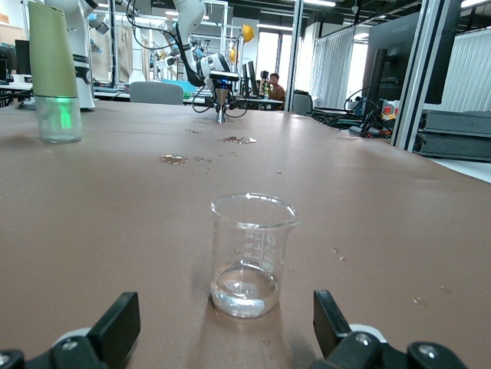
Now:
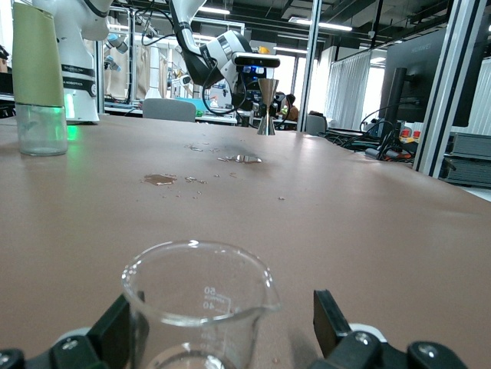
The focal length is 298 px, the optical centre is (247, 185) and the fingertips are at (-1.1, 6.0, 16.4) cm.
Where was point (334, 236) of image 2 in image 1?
[325, 199]
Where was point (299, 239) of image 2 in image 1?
[297, 201]
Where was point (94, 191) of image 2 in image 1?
[123, 171]
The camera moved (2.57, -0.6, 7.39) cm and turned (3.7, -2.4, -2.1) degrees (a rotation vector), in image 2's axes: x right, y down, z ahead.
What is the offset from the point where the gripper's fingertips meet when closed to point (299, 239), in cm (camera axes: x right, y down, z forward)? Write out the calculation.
In image 1: (297, 201)
Lens distortion: small
Without the rotation = (297, 201) rotated by (-3.7, 2.4, 2.1) degrees = (309, 223)
Parallax in y = 223 - 239 = -16 px
Pixels from centre = 223 - 185 = 38 px
Depth = (focal length * move down - pixels from centre * move ahead) / parallax = (298 * (-0.6) - 38 * 7.39) / (-16) = (-178.8 - 280.82) / (-16) = -459.62 / (-16) = 28.7 cm
Right of the camera = (x - centre x) * depth / focal length = (299 - 247) * 28.7 / 298 = 5.0 cm
Down from the camera = (y - centre y) * depth / focal length = (239 - 185) * 28.7 / 298 = 5.2 cm
Offset = (right, down, depth) - fingertips = (5.0, 5.2, 28.7) - (-1.1, 6.0, 16.4) = (6.1, -0.8, 12.3) cm
Between the fingers? no
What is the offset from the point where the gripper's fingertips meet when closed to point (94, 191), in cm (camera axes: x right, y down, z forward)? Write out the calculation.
In image 1: (123, 171)
Lens distortion: small
Without the rotation = (123, 171) rotated by (-3.7, 2.4, 2.1) degrees = (138, 186)
Parallax in x = 138 - 94 = 44 px
Pixels from centre = 138 - 247 = -109 px
Depth = (focal length * move right - pixels from centre * move ahead) / parallax = (298 * 2.57 - (-109) * 7.39) / 44 = (765.86 - (-805.51)) / 44 = 1571.37 / 44 = 35.7 cm
Right of the camera = (x - centre x) * depth / focal length = (94 - 247) * 35.7 / 298 = -18.3 cm
Down from the camera = (y - centre y) * depth / focal length = (191 - 185) * 35.7 / 298 = 0.7 cm
Offset = (right, down, depth) - fingertips = (-18.3, 0.7, 35.7) - (-1.1, 6.0, 16.4) = (-17.2, -5.3, 19.3) cm
Between the fingers? no
